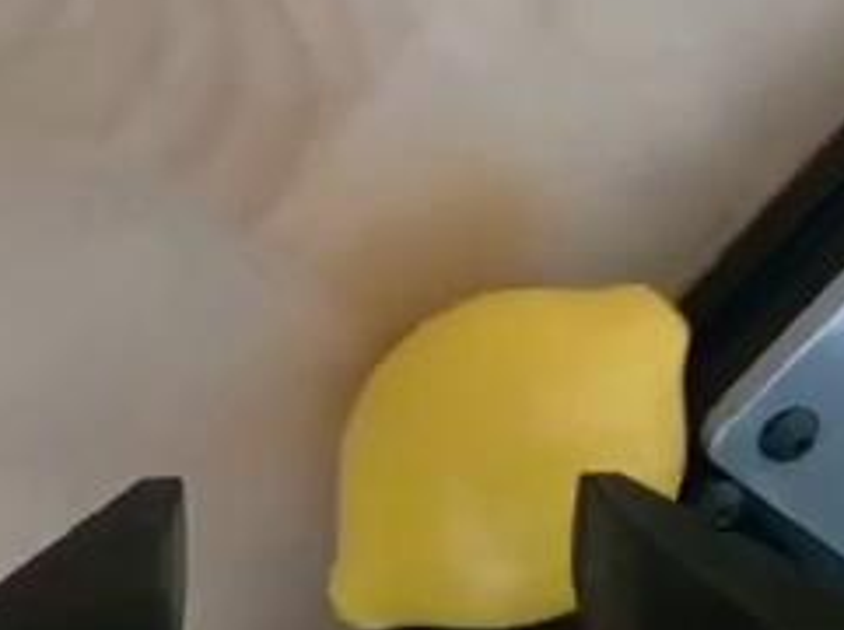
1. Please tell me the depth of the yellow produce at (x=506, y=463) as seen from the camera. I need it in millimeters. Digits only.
148
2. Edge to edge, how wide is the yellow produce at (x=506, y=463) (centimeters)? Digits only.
5
